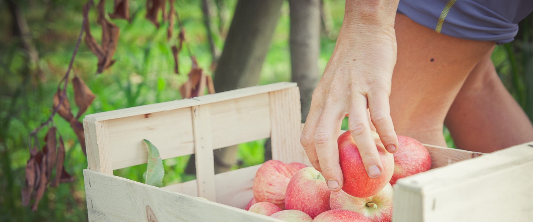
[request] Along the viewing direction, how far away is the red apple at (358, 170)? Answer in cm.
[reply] 79.2 centimeters or so.
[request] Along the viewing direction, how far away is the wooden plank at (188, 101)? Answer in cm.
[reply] 100.9 centimeters or so.
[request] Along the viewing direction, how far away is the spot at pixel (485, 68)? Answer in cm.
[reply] 117.5 centimeters or so.
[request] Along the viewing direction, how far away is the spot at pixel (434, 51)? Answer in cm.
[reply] 102.7 centimeters or so.
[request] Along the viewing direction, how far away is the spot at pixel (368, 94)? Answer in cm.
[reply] 75.8 centimeters or so.
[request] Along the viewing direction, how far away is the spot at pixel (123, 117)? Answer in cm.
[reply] 93.8 centimeters or so.
